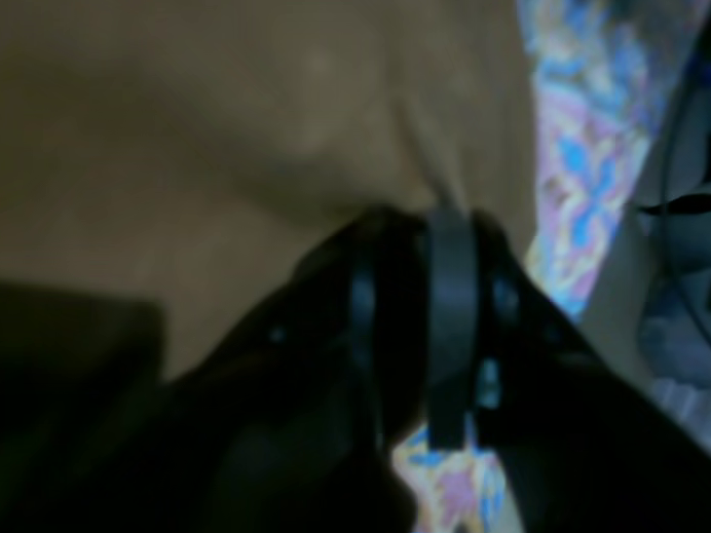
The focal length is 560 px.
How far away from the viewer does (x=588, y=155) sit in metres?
0.234

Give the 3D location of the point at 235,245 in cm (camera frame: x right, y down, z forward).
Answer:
(-2.8, -0.5, 13.9)

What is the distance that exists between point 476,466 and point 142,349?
0.364ft

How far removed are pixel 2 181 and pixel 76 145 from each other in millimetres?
15

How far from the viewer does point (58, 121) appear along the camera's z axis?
0.119 m

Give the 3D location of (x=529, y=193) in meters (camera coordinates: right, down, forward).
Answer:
(0.069, -0.029, 0.212)

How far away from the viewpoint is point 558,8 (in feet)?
0.743

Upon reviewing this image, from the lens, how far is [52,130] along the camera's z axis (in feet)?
0.390

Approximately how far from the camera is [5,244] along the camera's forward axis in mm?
113

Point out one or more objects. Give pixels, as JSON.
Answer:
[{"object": "t-shirt", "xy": [121, 93]}]

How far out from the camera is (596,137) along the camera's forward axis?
0.781 feet

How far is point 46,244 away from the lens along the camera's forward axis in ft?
0.382

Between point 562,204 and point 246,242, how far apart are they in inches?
5.61

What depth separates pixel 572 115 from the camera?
22.9 centimetres

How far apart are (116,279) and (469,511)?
125 mm
